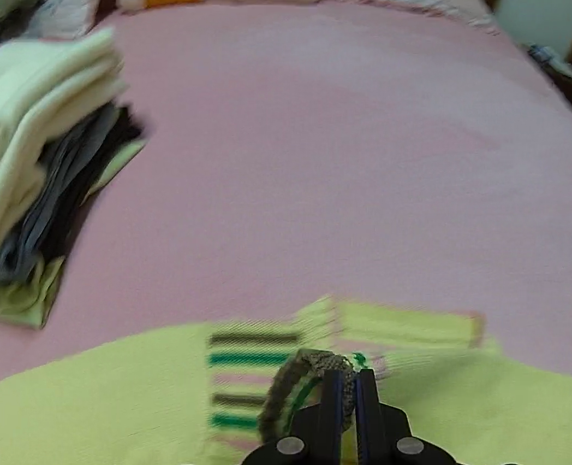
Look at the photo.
Pixel (x=343, y=73) and pixel (x=117, y=200): which one is nearer to the camera?

Pixel (x=117, y=200).

In this photo, does pixel (x=547, y=147) lie less than 30 cm from the point the shot was taken from? Yes or no?

No.

How far off is pixel (x=469, y=293) from whoever took this picture? Use cm.

25.7 cm.

How long would a straight line from pixel (x=469, y=293) to pixel (x=244, y=415) be? Use cm.

20.9 cm.

